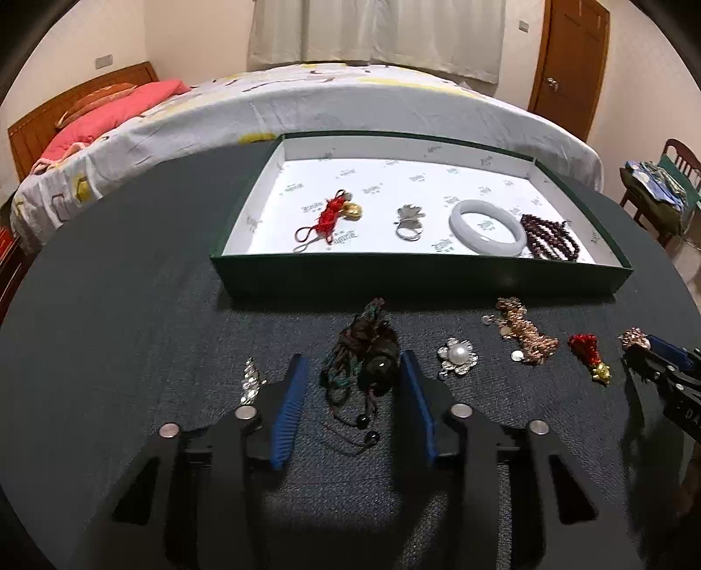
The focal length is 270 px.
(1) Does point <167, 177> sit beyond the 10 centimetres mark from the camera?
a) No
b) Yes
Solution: b) Yes
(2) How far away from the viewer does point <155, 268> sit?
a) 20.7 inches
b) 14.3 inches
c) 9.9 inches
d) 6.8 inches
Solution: d) 6.8 inches
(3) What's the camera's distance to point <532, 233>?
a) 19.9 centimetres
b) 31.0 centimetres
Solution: a) 19.9 centimetres
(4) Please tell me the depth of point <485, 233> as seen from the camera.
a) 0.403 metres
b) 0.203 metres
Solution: b) 0.203 metres
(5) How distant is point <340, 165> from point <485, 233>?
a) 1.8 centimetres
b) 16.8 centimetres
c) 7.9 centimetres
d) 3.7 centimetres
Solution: b) 16.8 centimetres
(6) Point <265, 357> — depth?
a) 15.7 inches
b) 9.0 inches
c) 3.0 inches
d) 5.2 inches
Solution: d) 5.2 inches
